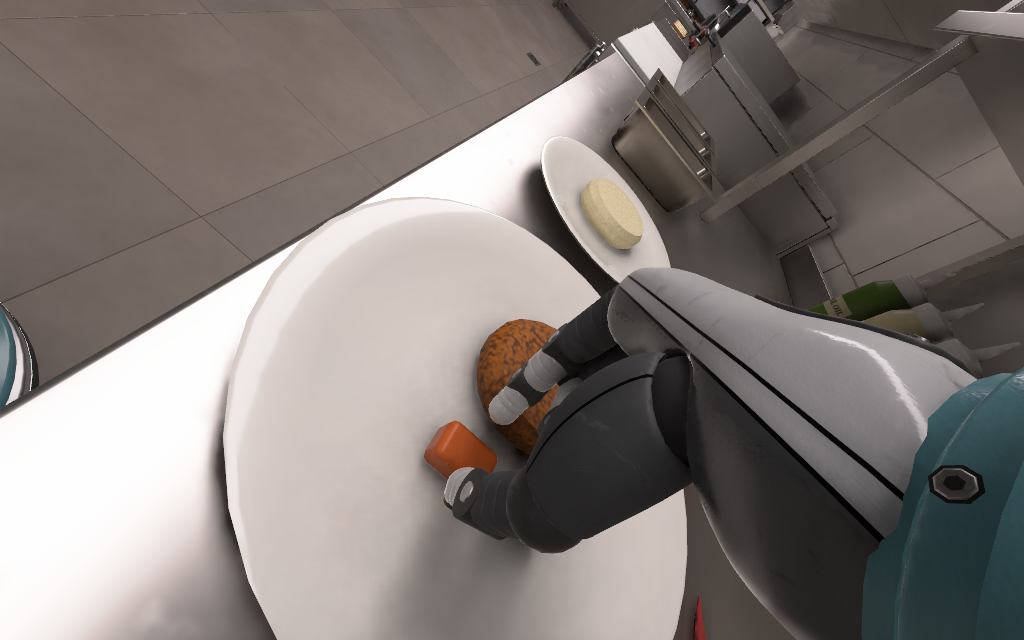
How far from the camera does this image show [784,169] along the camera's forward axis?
2.122 ft

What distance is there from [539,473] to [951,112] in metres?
1.535

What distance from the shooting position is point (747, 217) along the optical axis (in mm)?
1077

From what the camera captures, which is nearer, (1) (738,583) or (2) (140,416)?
(2) (140,416)

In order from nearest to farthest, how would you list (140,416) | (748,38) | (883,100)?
(140,416) → (883,100) → (748,38)

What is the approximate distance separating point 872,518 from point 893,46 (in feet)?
7.640

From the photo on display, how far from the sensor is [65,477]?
0.119 metres

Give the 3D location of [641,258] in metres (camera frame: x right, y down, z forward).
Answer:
(0.140, -0.066, 0.446)

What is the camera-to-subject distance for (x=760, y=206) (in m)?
1.052

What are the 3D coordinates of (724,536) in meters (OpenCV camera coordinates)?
(0.033, 0.034, 0.065)

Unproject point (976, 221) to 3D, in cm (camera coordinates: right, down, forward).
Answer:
(84.4, -17.9, 75.1)

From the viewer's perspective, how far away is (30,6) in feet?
3.350

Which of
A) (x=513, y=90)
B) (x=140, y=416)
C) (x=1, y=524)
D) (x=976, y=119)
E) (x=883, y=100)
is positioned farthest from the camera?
(x=513, y=90)

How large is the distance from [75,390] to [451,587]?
5.66 inches

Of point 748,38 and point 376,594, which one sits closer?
point 376,594

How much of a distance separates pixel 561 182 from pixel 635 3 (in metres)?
4.959

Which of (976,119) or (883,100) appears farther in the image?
(976,119)

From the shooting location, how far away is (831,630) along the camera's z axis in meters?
0.049

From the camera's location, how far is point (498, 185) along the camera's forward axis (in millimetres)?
345

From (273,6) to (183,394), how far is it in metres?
2.059

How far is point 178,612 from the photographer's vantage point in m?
0.122

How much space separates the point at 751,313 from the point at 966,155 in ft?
4.197

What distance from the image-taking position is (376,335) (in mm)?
192
